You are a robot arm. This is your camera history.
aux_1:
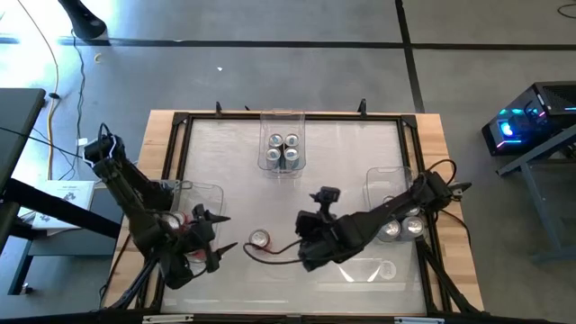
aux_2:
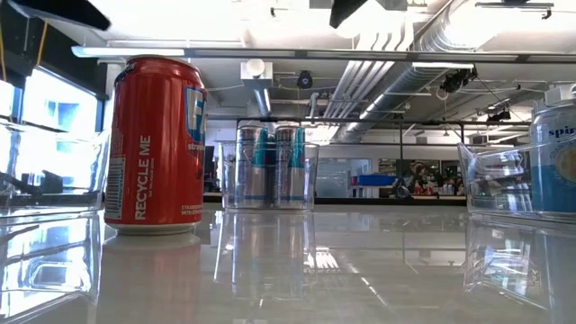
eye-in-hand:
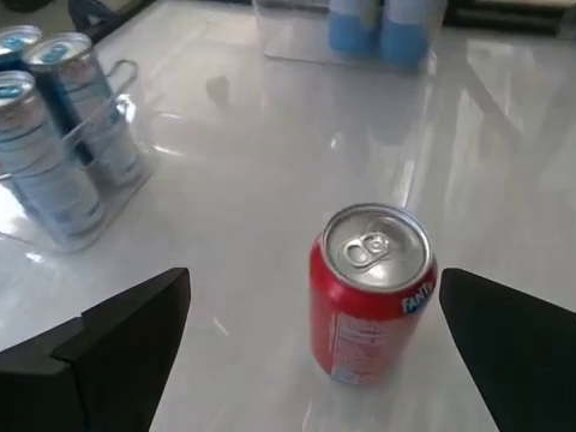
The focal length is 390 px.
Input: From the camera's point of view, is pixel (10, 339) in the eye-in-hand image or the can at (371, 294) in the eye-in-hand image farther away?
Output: Pixel (10, 339) in the eye-in-hand image is farther.
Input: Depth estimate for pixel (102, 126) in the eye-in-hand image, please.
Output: I'd estimate 340 mm.
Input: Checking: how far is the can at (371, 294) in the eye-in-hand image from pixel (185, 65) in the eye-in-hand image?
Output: About 497 mm, straight-line.
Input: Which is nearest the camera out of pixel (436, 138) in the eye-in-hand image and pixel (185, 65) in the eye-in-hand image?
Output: It's pixel (436, 138) in the eye-in-hand image.
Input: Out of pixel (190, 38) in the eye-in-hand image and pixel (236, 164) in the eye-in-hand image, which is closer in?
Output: Going with pixel (236, 164) in the eye-in-hand image.
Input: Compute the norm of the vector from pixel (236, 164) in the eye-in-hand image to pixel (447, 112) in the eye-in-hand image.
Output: About 262 mm, straight-line.
